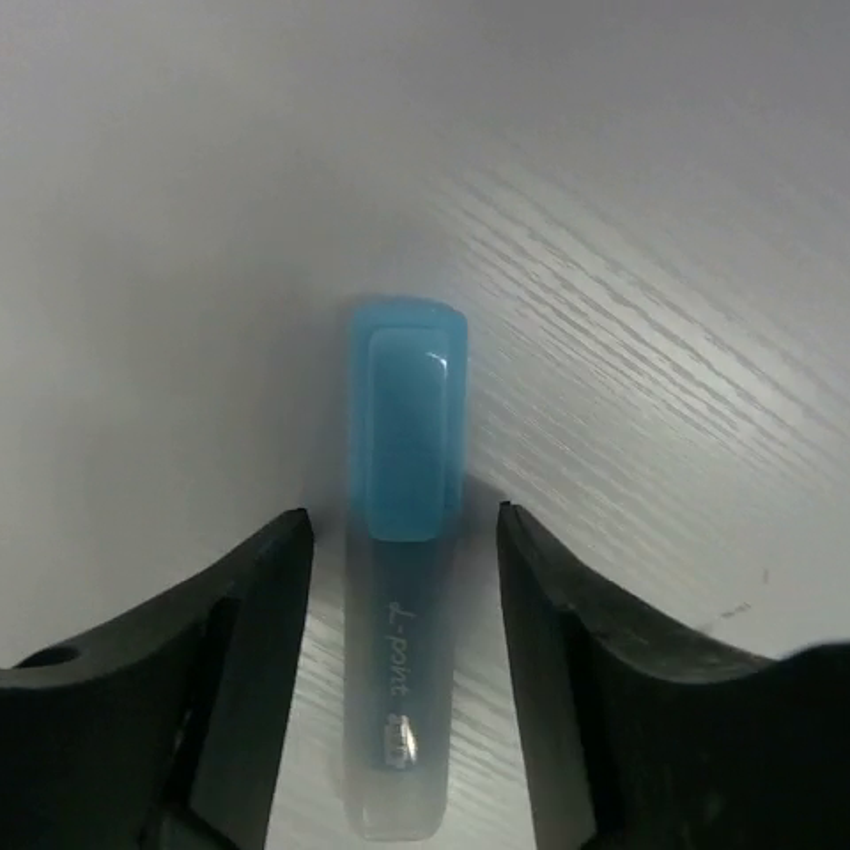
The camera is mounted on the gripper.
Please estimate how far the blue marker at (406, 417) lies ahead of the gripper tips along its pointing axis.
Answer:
Approx. 8mm.
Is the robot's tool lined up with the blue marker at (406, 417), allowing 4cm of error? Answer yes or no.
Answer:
Yes
